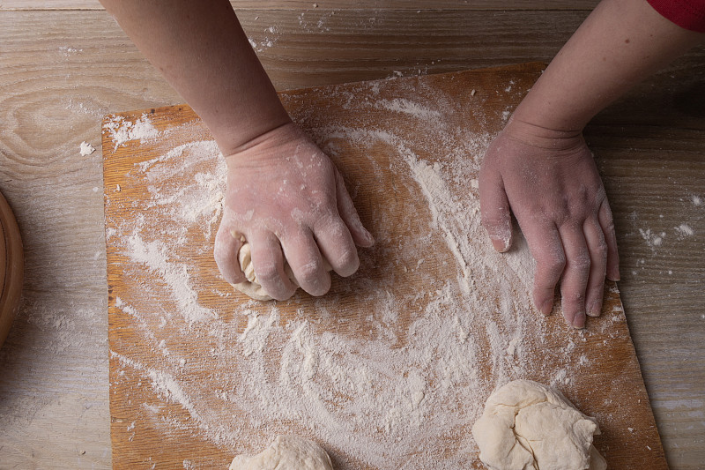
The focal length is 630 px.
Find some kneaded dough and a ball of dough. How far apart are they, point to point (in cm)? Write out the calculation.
Kneaded dough: at (252, 278), depth ≈ 54.4 cm
Ball of dough: at (285, 456), depth ≈ 51.5 cm
Difference across the image ≈ 14.6 cm
Depth difference = 54.4 - 51.5 = 2.9 cm
Total distance = √(difference across the image² + depth difference²) = √(14.6² + 2.9²) = 14.9 cm
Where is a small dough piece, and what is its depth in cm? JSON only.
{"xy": [536, 431], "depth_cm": 51.5}
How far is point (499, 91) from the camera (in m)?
0.620
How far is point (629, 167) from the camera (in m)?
0.627
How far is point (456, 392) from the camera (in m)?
0.556
